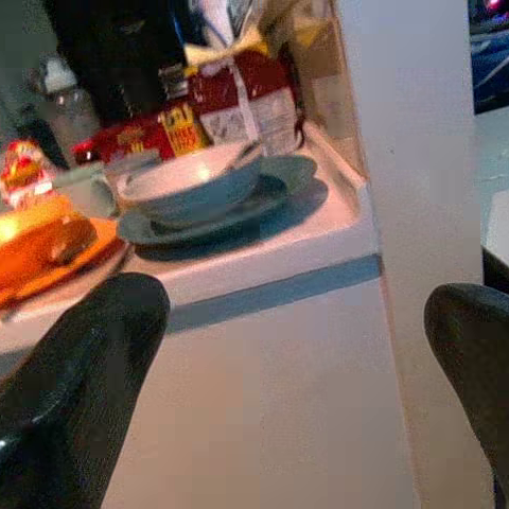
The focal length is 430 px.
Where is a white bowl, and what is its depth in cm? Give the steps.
Location: (190, 190)
Edge pixels: (136, 207), (260, 167)
Size in pixels = √((260 - 136)² + (207 - 167)²) = 130 px
Actual size ≈ 12.4 cm
Depth = focal length × actual size / size in pixels = 430 × 12.4 / 130 = 41.0 cm
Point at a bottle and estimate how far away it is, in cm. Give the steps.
Location: (70, 111)
Edge pixels: (47, 119), (90, 99)
Size in pixels = √((90 - 47)² + (119 - 99)²) = 47 px
Actual size ≈ 8.6 cm
Depth = focal length × actual size / size in pixels = 430 × 8.6 / 47 = 78.7 cm
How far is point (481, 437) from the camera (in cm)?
8.3
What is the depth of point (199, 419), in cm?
49.1
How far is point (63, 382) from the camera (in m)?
0.061
